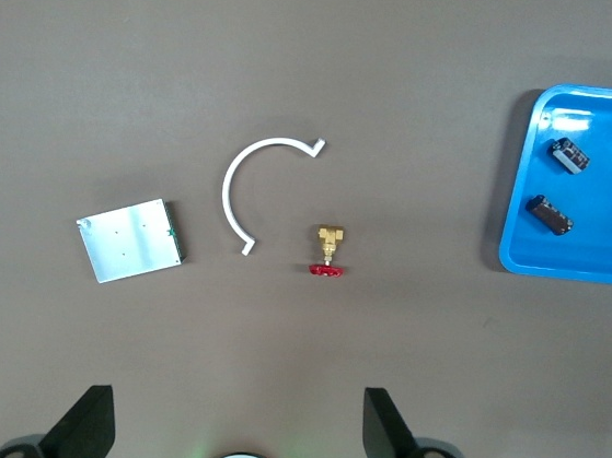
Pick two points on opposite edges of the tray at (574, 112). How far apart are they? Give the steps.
True size ≈ 26.6 cm
Edge pixels: (555, 86), (555, 277)
Size in the image = 277 - 86 = 191 px
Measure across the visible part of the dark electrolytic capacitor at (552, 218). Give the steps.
True size ≈ 6.7 cm
Edge pixels: (531, 199), (567, 231)
Size in the image = √((567 - 531)² + (231 - 199)²) = 48 px
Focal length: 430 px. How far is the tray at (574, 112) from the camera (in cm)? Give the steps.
Depth = focal length · true size / size in the image = 430 · 26.6 / 191 = 59.9 cm
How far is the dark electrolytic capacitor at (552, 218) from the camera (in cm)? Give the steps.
Depth = focal length · true size / size in the image = 430 · 6.7 / 48 = 60.0 cm
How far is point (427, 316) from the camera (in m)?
0.669
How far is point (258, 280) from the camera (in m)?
0.659
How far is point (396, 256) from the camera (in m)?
0.647
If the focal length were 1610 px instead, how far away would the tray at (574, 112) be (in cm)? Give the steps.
Depth = focal length · true size / size in the image = 1610 · 26.6 / 191 = 224.2 cm
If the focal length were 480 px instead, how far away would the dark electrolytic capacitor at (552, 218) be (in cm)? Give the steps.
Depth = focal length · true size / size in the image = 480 · 6.7 / 48 = 67.0 cm
